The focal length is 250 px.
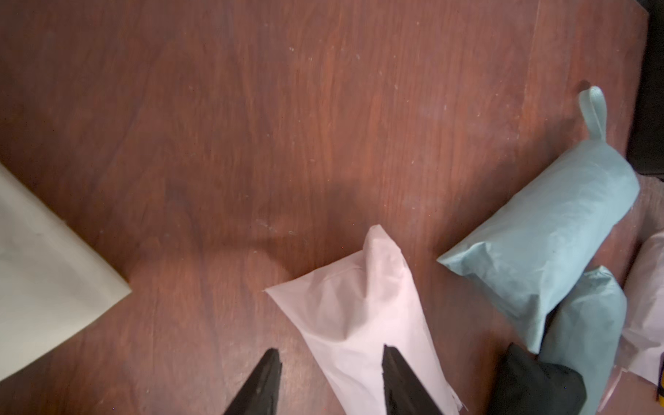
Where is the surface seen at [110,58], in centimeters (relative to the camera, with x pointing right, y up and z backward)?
(-9.5, 6.0, -10.8)

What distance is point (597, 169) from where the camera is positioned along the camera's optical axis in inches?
7.41

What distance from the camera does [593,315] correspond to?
0.225m

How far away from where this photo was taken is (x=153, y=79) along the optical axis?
0.375 ft

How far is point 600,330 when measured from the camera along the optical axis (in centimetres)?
22.3

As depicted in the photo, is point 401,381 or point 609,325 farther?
point 609,325

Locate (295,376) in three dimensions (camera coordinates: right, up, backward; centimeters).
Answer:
(-2.3, -9.9, -15.0)

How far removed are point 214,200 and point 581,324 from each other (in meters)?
0.331

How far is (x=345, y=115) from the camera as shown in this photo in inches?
5.92

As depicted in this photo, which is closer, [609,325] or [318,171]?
[318,171]

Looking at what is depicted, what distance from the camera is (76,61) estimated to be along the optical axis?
10.4 cm

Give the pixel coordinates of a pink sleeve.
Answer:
[353, 317]

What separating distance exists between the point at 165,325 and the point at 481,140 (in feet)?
0.781

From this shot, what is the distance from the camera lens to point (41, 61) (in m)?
0.101

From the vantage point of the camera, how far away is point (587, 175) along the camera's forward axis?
186 mm

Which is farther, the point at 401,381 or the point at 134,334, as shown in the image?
the point at 134,334

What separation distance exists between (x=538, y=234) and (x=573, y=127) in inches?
6.05

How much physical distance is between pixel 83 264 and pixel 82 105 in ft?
0.205
